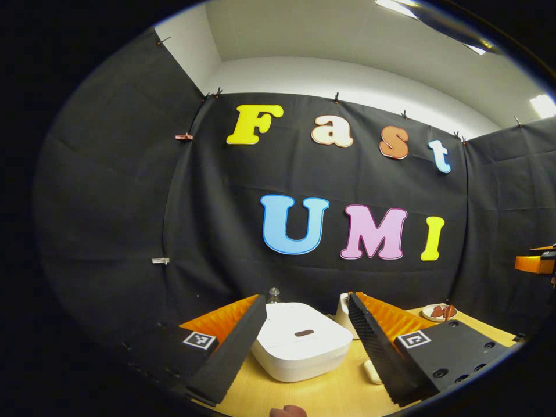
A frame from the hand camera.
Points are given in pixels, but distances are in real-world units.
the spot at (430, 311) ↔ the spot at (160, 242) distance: 1442 mm
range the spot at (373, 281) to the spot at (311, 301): 343 mm
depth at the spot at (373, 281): 799 mm
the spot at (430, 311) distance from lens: 563 mm
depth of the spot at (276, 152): 929 mm
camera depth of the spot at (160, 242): 792 mm
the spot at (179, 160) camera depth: 902 mm
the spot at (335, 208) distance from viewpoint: 869 mm
